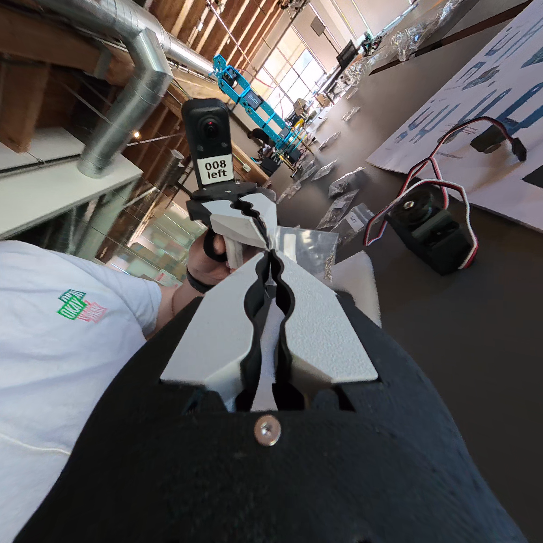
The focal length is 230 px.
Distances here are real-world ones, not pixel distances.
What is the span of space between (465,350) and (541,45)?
0.824 ft

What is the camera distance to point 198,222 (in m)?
4.468

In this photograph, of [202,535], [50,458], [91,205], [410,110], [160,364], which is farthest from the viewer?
[91,205]

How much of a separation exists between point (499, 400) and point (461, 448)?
0.062 meters

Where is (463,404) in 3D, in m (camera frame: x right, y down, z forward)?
(0.081, 0.056, 0.096)

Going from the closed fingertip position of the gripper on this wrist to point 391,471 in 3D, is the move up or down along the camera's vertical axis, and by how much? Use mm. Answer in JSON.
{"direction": "down", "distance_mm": 52}

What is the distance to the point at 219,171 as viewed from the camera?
0.865 ft

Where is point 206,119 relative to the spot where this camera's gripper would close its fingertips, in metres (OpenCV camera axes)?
(-0.062, -0.135, 0.068)

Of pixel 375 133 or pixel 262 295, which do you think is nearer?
pixel 262 295

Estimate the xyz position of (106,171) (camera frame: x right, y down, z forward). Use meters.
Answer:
(-2.389, -1.454, 3.303)

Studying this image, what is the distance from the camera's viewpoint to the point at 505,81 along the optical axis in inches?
7.19

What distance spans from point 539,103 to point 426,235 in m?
0.130

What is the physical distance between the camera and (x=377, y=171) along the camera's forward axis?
279mm

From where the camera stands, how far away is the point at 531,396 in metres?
0.083

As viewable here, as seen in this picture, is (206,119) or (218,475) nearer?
(218,475)

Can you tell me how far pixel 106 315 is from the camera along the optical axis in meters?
0.311

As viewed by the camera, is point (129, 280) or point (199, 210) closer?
point (199, 210)

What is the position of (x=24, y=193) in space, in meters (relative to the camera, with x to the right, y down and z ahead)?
(-2.633, -0.831, 2.431)

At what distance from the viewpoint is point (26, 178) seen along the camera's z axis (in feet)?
8.326

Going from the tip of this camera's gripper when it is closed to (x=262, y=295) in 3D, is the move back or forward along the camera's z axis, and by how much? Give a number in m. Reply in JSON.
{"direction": "back", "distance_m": 0.041}

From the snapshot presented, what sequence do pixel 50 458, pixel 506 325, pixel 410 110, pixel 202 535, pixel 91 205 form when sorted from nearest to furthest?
pixel 202 535 → pixel 506 325 → pixel 50 458 → pixel 410 110 → pixel 91 205

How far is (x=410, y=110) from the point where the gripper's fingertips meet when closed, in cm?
32.9

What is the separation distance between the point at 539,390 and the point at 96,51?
3.628m

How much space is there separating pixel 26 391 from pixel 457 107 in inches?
19.29

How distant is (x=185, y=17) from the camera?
3839 mm

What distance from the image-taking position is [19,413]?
20.0 cm
